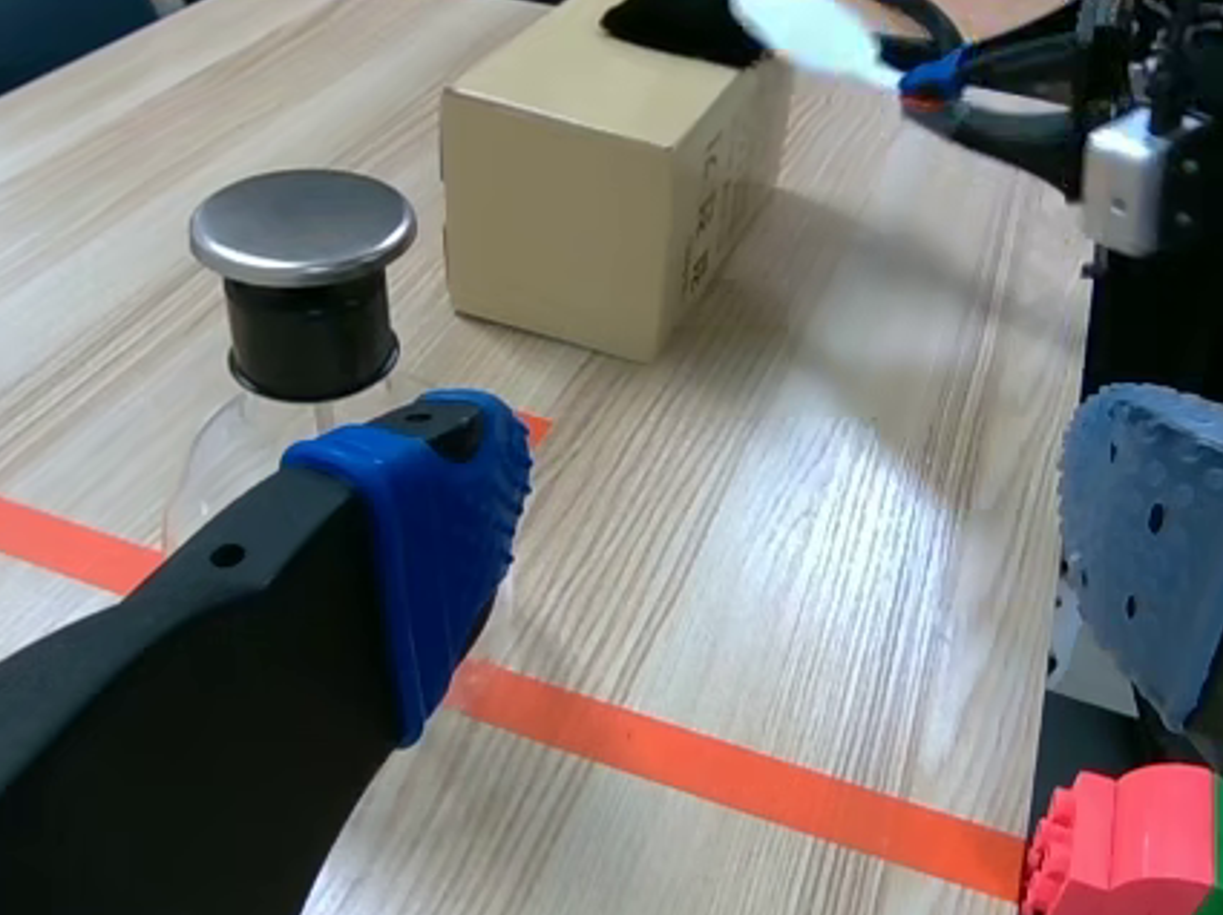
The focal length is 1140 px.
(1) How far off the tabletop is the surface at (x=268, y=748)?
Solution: around 8.3 in
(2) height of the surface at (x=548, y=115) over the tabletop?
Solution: around 4.0 in
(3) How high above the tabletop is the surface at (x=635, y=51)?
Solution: around 4.1 in
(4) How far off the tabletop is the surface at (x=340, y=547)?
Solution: around 8.5 in
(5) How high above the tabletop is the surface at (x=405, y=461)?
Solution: around 8.6 in
